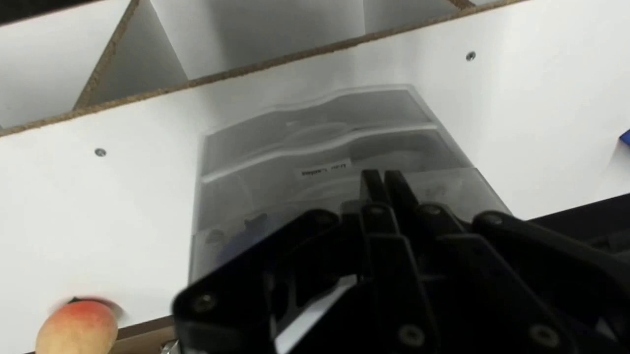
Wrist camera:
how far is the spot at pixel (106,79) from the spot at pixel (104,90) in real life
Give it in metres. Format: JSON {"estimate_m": 0.016}
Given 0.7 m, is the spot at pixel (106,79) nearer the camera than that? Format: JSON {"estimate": true}
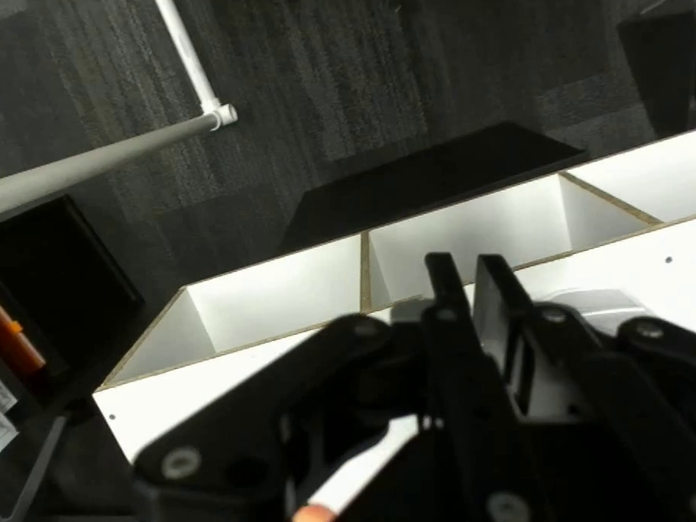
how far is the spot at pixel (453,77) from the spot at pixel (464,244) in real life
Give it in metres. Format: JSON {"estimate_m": 0.538}
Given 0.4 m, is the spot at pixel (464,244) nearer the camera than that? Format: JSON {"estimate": false}
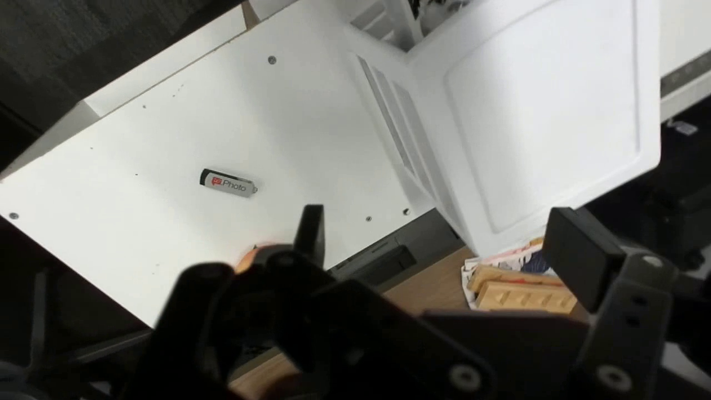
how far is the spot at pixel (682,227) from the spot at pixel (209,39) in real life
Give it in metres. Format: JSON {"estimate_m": 1.129}
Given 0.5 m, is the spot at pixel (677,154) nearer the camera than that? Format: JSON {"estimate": false}
